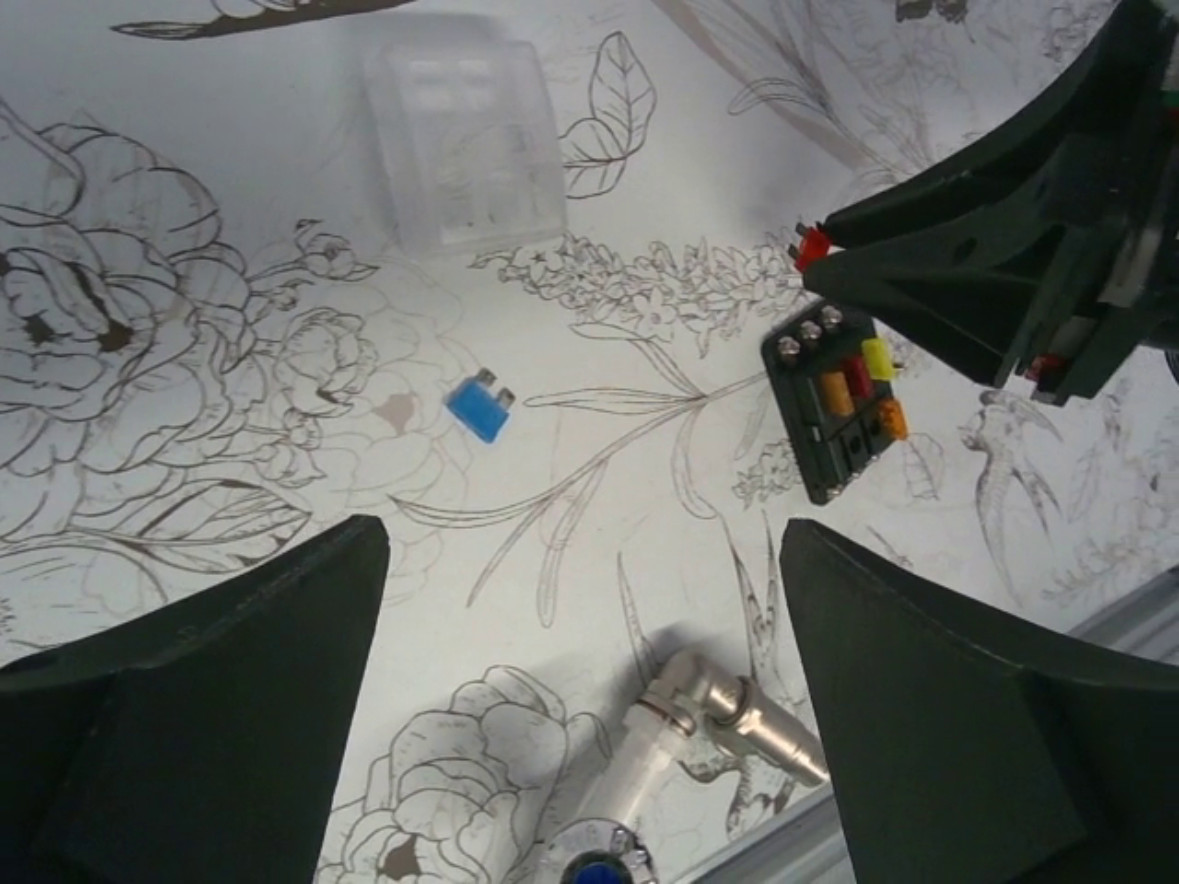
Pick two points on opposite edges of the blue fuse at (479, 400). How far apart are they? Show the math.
True size ≈ 1.9 cm
Opposite edges: (462, 385), (503, 422)
Size in the image = √((503 − 462)² + (422 − 385)²) = 55 px
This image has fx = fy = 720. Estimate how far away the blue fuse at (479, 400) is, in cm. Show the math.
Distance = focal length × true size ÷ size in the image = 720 × 1.9 ÷ 55 = 24.9 cm
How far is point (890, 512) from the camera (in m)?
0.375
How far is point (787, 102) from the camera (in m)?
0.304
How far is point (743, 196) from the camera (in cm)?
29.6
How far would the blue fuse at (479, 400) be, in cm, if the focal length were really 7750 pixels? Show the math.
Distance = focal length × true size ÷ size in the image = 7750 × 1.9 ÷ 55 = 267.7 cm
